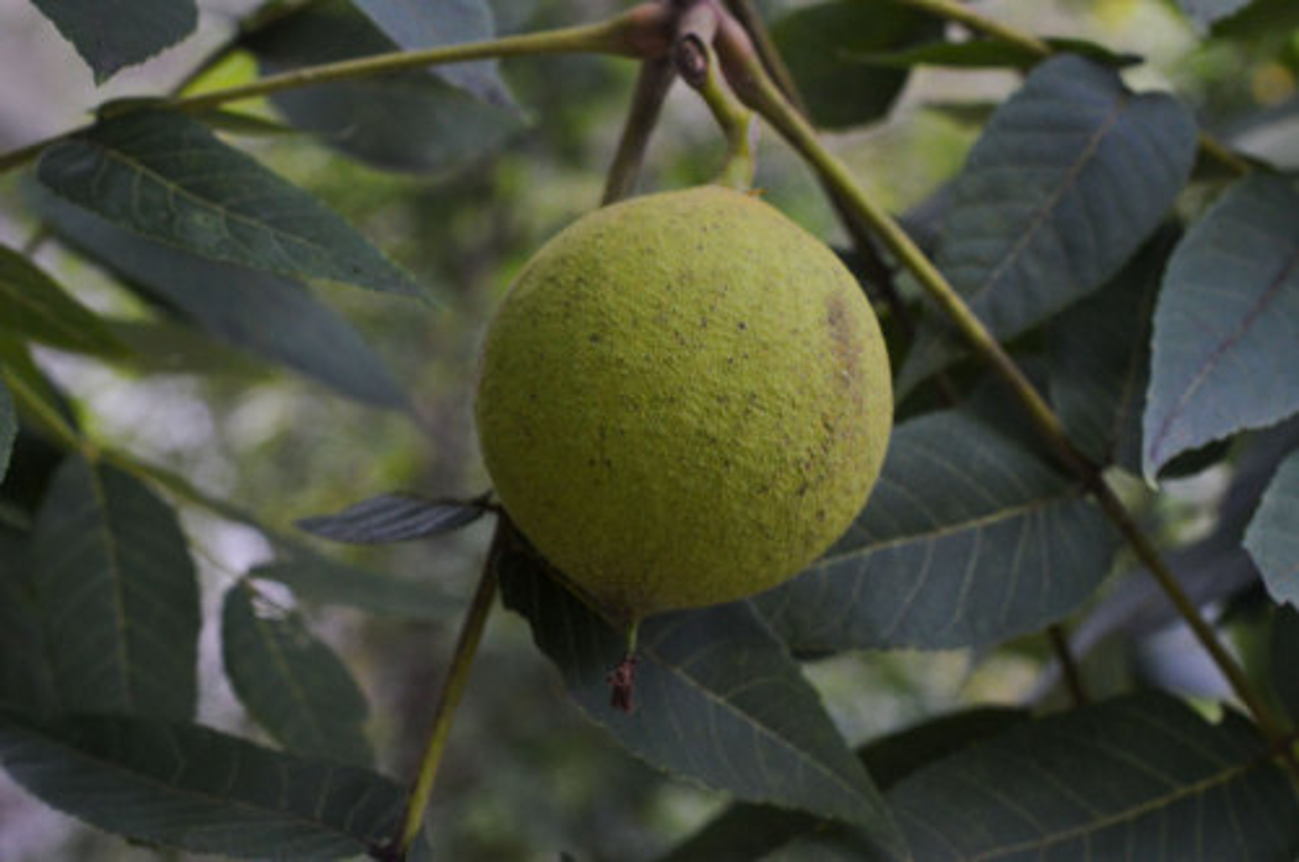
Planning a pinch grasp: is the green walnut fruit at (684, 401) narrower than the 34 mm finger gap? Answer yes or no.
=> no
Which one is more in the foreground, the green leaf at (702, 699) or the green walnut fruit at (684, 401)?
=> the green walnut fruit
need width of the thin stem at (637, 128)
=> 4 mm
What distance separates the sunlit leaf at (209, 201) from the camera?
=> 249 mm
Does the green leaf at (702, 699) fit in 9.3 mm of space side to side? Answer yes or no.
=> no
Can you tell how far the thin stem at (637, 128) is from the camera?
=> 271 mm
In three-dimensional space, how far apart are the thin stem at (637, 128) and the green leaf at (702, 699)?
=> 81 mm
